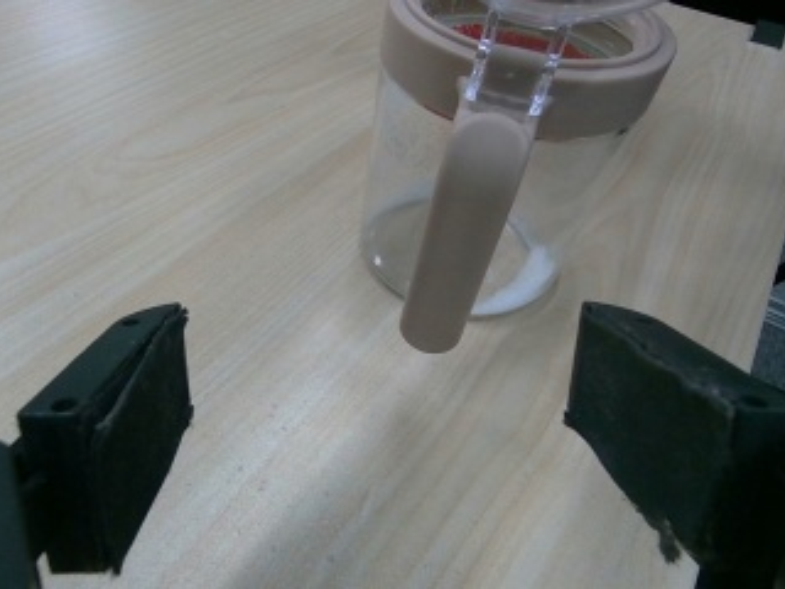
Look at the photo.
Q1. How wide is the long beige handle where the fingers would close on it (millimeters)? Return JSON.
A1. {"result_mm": 18}

